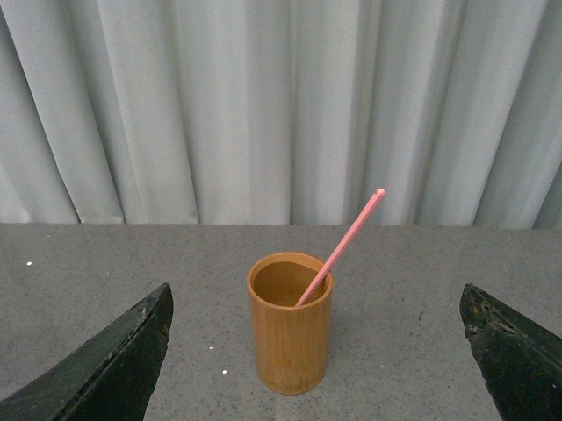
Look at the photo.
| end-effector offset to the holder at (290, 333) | Left by 0 mm / down by 182 mm / forward by 144 mm |
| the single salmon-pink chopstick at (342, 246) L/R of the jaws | Right |
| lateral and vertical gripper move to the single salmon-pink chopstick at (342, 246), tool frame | Right by 47 mm / down by 115 mm |
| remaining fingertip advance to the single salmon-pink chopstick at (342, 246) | 185 mm |
